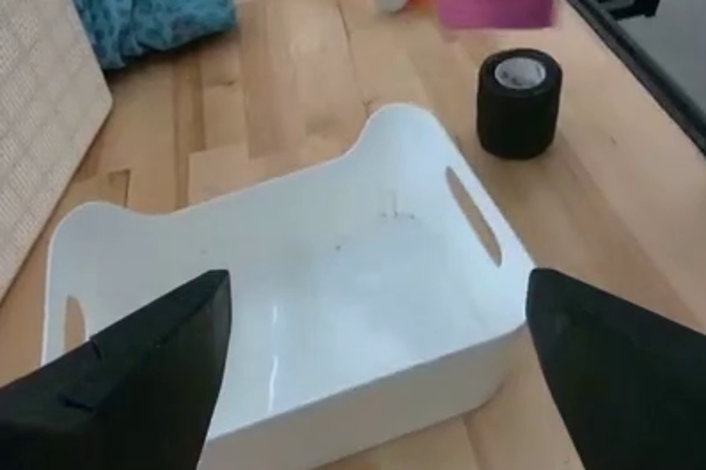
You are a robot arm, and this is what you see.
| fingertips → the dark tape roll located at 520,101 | 25.4 centimetres |
